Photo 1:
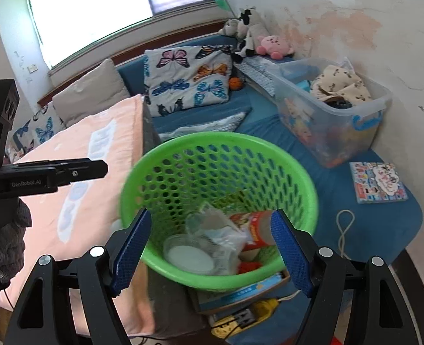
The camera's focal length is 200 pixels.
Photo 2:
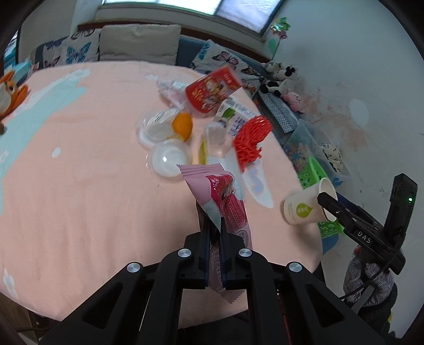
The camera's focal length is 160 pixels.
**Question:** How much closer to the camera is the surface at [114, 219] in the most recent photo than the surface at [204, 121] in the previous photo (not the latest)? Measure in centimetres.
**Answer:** 81.1 centimetres

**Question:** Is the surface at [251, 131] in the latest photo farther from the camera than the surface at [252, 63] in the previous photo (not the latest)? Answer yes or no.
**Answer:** no

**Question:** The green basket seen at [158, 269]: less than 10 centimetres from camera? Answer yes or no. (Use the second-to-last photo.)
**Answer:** no

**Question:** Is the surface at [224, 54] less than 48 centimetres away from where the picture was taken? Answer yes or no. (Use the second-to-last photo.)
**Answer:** no

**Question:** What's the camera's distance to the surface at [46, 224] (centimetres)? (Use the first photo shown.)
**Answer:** roughly 29.0 centimetres

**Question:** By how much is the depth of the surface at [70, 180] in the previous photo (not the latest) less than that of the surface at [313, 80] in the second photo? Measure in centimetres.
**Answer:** 83.1 centimetres

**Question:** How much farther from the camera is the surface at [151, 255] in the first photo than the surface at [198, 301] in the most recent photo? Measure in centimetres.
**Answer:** 3.6 centimetres

